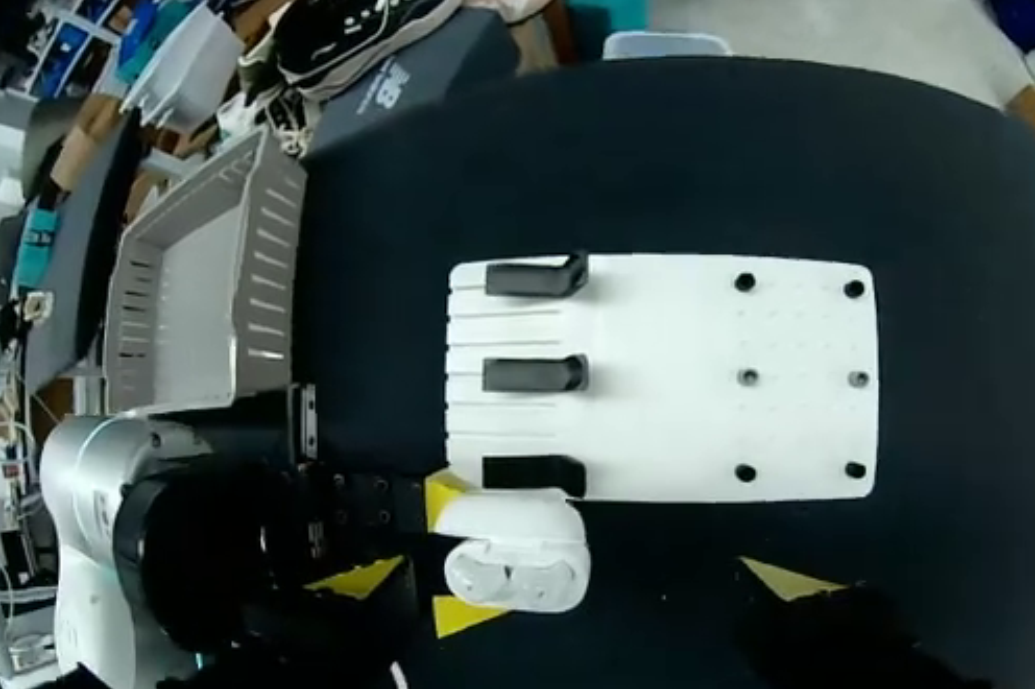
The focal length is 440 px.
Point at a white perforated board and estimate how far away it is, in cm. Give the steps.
Pixel: (670, 416)
Edge pixels: (663, 255), (663, 500)
Apparent size = 500 - 255 = 245 px
Real size ≈ 15.9 cm
Depth = focal length * real size / apparent size = 440 * 15.9 / 245 = 28.6 cm
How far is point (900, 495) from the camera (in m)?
0.253
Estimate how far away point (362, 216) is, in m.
0.321
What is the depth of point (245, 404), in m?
0.347
